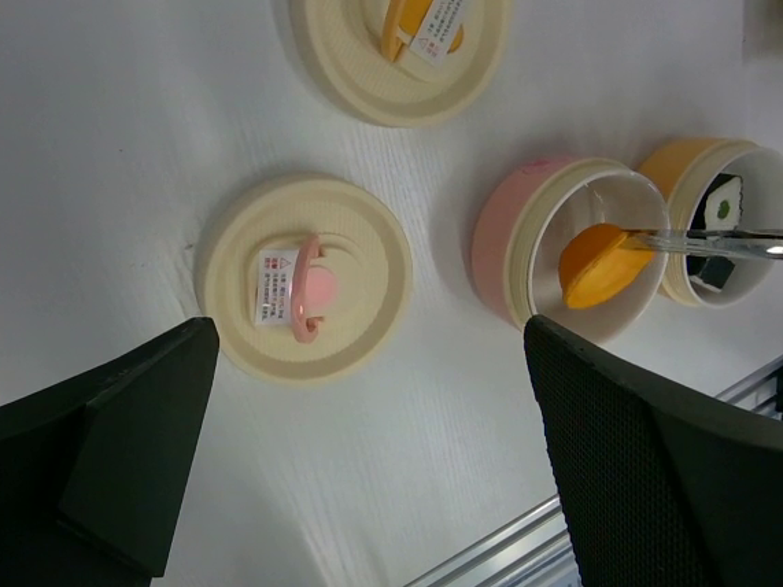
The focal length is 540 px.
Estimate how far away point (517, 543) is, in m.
0.434
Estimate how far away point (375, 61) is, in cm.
26.8
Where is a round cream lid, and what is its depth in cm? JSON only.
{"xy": [290, 213], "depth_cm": 27.4}
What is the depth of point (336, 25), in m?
0.256
